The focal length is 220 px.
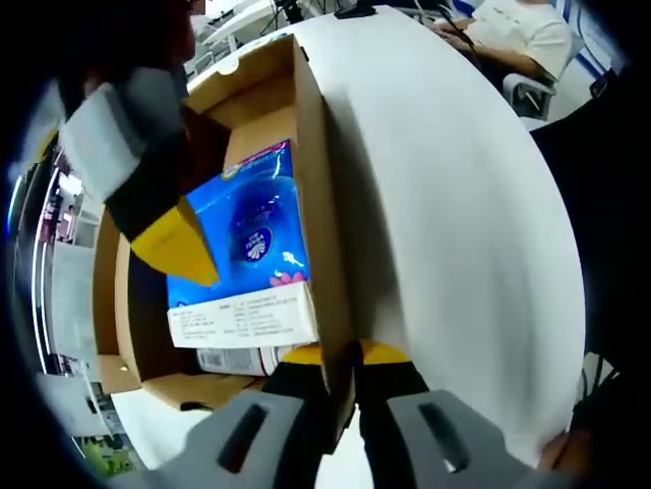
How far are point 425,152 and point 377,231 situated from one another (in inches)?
3.53

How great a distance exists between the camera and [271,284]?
0.107 m

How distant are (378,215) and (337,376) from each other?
0.122 metres

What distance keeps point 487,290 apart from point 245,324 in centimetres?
16.6

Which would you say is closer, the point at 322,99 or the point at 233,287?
the point at 233,287

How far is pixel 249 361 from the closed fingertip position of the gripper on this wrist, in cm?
6.6

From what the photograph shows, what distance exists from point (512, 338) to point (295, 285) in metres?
0.170

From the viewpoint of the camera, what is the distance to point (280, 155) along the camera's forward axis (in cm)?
12.6

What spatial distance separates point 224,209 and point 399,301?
0.136 metres

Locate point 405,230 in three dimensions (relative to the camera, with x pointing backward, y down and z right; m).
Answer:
(-0.160, -0.014, 0.050)

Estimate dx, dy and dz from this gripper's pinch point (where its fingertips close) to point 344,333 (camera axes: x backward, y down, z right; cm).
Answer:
(1.1, -0.4, 0.5)

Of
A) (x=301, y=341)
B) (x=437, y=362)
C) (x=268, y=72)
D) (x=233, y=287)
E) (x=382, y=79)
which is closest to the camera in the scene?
(x=301, y=341)

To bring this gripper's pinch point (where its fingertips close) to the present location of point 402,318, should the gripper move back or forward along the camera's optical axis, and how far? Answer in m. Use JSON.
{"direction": "forward", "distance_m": 0.022}

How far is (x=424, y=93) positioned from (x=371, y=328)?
10.02 inches

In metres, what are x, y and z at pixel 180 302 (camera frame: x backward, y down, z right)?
(-0.122, 0.039, -0.115)

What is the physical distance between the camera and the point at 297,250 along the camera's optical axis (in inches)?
4.27

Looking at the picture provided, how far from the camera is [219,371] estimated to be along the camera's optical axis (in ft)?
0.429

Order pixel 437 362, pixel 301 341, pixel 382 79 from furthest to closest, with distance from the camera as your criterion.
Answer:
pixel 382 79 → pixel 437 362 → pixel 301 341

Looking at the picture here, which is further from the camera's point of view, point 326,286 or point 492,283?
point 492,283

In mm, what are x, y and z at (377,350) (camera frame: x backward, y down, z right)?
(-96, 50, 19)

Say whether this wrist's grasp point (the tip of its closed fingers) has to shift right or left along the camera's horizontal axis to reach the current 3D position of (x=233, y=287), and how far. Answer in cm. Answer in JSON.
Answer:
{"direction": "left", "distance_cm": 5.8}

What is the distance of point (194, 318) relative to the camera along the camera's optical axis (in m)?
0.106

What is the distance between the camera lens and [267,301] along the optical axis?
0.322 feet

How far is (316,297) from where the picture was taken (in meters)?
0.085

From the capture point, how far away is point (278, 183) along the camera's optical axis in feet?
0.393

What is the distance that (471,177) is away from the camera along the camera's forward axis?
6.23 inches

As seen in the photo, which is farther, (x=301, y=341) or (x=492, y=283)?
(x=492, y=283)
